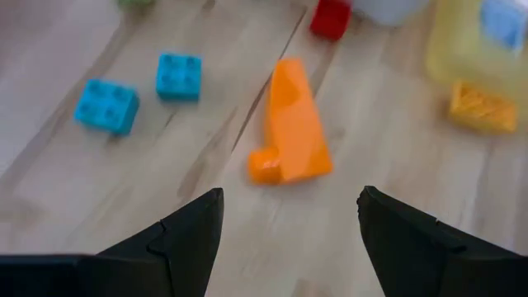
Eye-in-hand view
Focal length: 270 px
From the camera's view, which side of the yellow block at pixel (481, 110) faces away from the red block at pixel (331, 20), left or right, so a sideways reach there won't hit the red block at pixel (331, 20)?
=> Right
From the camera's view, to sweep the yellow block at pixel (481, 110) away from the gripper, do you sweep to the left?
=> No
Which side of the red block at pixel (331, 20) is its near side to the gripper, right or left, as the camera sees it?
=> Left
